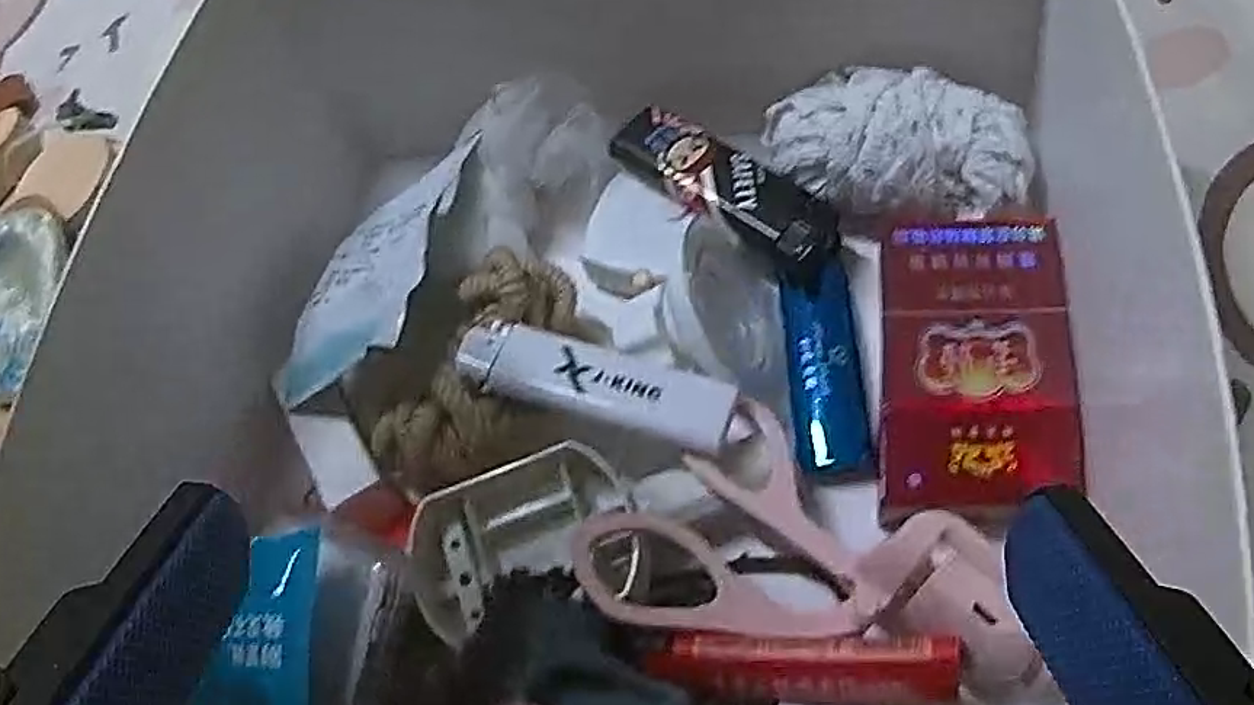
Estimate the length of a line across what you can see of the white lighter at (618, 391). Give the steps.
Real size ≈ 8.4 cm
Edges: (458, 346), (751, 429)
Size in pixels = √((751 - 458)² + (429 - 346)²) = 305 px
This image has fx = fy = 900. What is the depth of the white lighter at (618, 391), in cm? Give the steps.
Depth = focal length · real size / size in pixels = 900 · 8.4 / 305 = 24.8 cm
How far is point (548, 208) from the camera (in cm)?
30.3
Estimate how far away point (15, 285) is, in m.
0.319
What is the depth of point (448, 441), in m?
0.247
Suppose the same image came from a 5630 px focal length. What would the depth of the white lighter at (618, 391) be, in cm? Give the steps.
Depth = focal length · real size / size in pixels = 5630 · 8.4 / 305 = 155.1 cm
